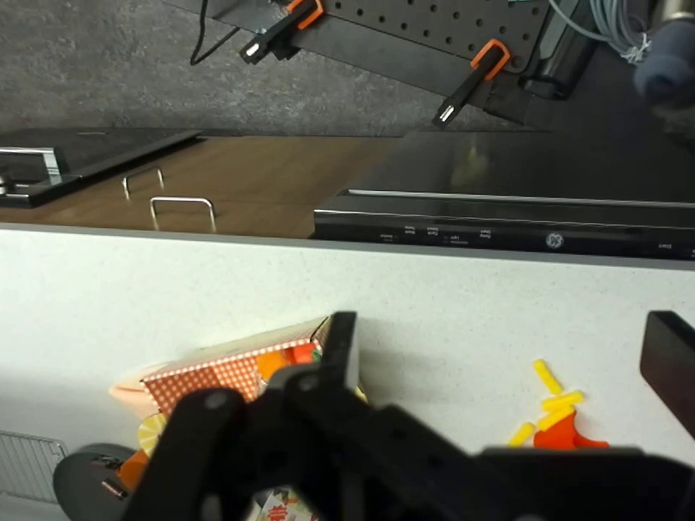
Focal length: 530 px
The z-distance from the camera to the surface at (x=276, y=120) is 157.4 cm.
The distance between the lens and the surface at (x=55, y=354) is 90.1 cm.
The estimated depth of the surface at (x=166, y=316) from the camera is 79.9 cm.
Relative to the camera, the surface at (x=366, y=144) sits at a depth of 134.6 cm.
